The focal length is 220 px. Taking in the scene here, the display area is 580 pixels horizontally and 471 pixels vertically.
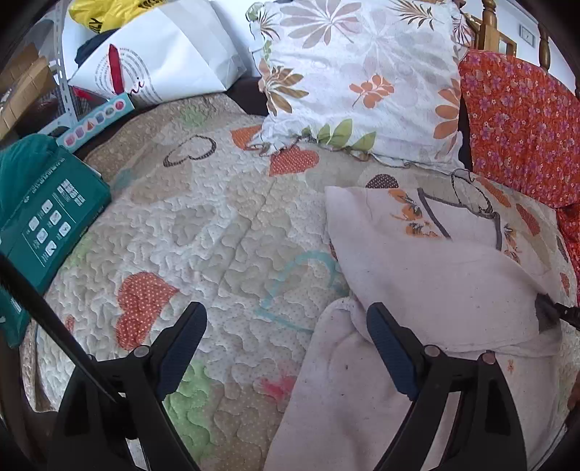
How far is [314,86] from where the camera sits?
1.071 feet

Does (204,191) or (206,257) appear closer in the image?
(206,257)

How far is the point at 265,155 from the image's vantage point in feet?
1.170

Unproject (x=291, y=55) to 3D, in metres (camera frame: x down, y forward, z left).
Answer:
(-0.367, 0.322, -0.009)

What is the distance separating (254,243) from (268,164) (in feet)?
0.514

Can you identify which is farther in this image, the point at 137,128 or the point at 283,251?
the point at 137,128

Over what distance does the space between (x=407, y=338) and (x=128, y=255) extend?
0.294 metres

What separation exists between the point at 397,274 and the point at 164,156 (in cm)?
43.8

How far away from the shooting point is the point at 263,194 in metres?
0.304

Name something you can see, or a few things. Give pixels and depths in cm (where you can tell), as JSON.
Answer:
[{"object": "white bag", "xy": [160, 62]}, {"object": "orange floral cushion", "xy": [518, 127]}, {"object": "green box", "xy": [51, 217]}, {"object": "floral pillow", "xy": [363, 80], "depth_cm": 29.7}, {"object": "small pale pink garment", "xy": [428, 290], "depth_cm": 16.8}, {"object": "quilted bedspread", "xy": [203, 232], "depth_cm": 25.6}]

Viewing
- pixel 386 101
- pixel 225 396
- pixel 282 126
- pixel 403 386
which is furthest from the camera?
pixel 282 126

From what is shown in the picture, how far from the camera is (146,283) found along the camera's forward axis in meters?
0.213

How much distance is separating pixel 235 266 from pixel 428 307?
19.5cm

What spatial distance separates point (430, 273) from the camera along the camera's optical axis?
0.593ft

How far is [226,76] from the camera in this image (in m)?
0.437

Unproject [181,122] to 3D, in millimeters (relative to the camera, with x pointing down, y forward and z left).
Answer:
(-293, 443, 258)

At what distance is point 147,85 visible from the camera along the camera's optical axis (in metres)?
0.352

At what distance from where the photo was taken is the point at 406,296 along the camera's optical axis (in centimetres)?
16.9
